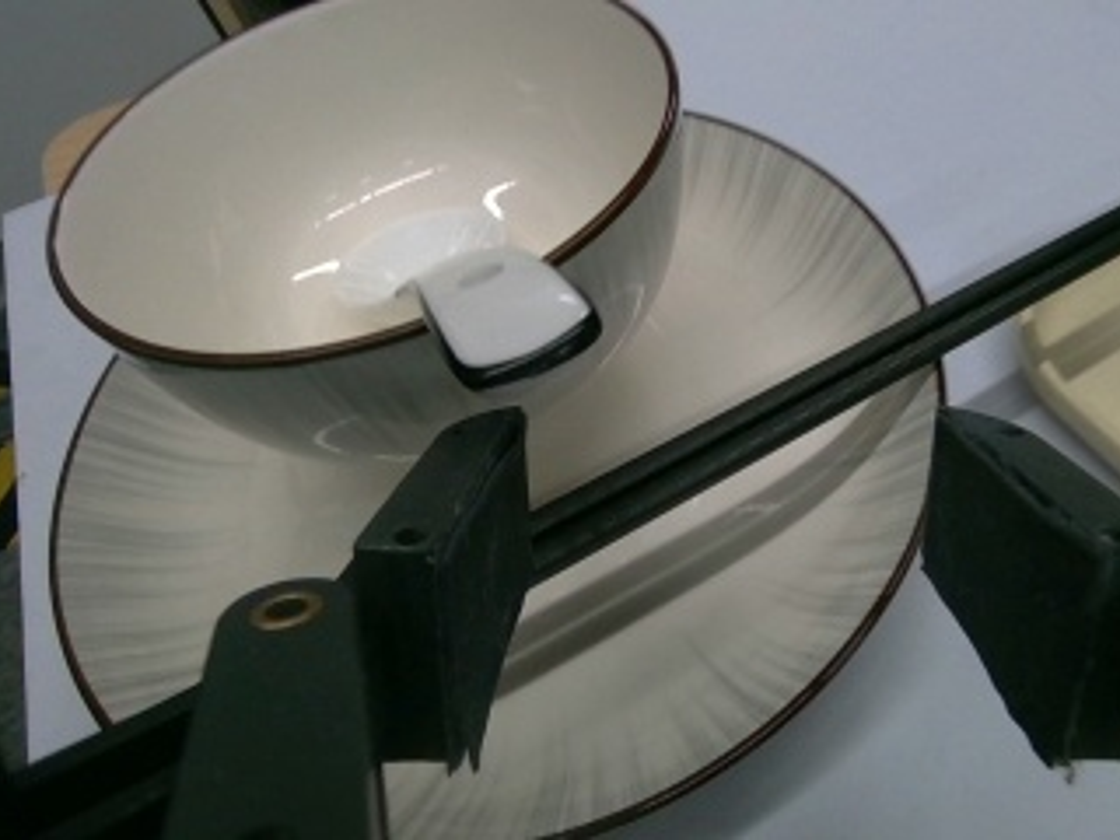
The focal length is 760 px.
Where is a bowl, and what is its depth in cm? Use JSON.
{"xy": [390, 120], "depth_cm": 17.9}
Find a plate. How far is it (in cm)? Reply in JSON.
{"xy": [680, 642], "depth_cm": 14.6}
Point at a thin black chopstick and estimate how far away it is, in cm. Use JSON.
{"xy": [659, 481], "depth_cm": 12.8}
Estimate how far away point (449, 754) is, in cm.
7.0
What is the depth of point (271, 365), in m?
0.109
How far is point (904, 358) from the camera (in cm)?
13.9
